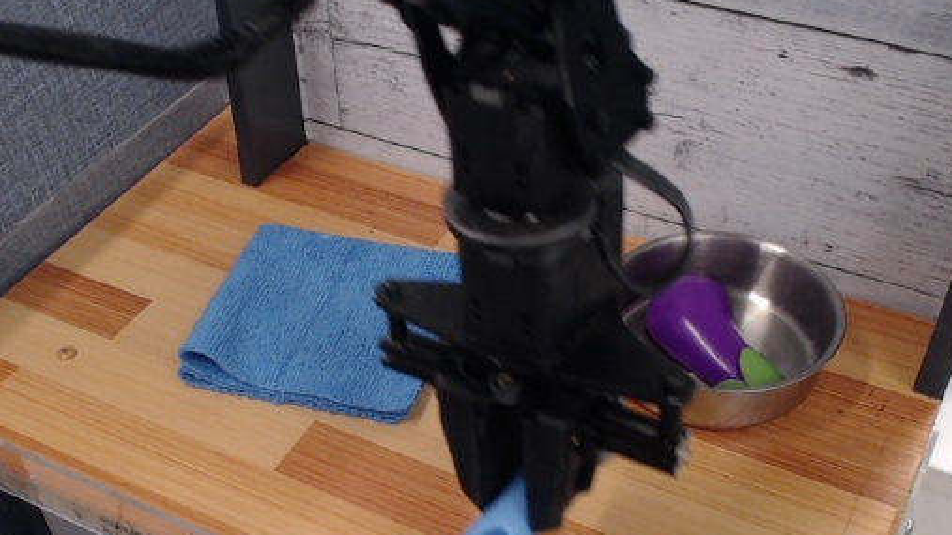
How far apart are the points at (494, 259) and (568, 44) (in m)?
0.067
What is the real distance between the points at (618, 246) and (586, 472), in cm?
7.4
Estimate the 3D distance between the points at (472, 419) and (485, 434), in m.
0.012
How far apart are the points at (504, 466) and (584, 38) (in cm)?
15.5
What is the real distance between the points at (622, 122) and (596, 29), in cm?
3.3
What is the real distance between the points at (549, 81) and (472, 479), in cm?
13.5
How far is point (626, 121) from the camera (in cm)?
29.1
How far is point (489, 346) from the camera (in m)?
0.322
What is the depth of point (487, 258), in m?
0.303
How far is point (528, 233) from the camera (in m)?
0.285
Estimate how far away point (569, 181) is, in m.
0.292
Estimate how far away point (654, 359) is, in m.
0.314
